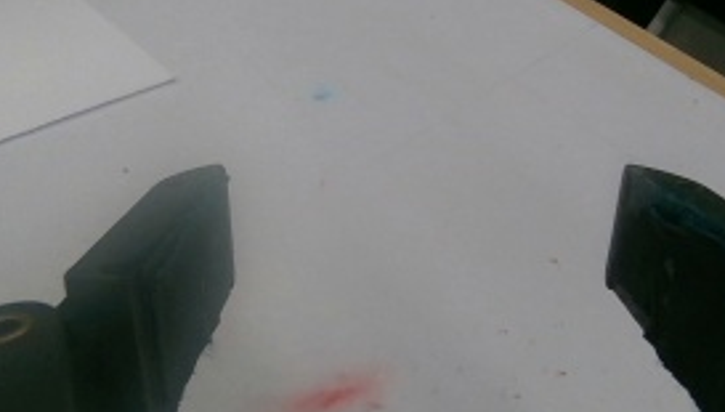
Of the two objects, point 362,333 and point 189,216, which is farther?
point 362,333

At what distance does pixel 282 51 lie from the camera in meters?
0.289

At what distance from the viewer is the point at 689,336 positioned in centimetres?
8.2

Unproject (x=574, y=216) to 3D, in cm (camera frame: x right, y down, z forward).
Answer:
(9.8, 0.5, 26.3)

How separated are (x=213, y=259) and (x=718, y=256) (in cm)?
7.4

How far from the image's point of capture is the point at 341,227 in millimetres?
220

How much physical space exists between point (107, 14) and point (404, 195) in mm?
166

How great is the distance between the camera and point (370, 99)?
282 mm

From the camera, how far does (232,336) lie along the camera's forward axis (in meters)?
0.178

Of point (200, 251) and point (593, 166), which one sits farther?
point (593, 166)

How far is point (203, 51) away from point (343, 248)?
127 millimetres

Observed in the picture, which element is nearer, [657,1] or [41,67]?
[41,67]

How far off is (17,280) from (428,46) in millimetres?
244

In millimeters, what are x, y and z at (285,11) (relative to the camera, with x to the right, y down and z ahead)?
(-43, -108, 317)

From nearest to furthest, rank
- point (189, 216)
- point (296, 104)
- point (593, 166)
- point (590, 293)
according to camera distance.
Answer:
1. point (189, 216)
2. point (590, 293)
3. point (296, 104)
4. point (593, 166)

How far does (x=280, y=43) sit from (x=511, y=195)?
139mm

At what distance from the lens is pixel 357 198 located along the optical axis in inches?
9.17

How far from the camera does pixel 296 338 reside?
18.3cm

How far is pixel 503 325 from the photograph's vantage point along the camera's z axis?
0.686 ft

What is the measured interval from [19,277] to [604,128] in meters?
0.292

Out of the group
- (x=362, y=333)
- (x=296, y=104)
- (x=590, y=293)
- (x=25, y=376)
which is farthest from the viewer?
(x=296, y=104)

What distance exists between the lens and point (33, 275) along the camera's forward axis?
174 millimetres

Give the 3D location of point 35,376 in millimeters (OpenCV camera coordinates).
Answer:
(-33, 17, 60)
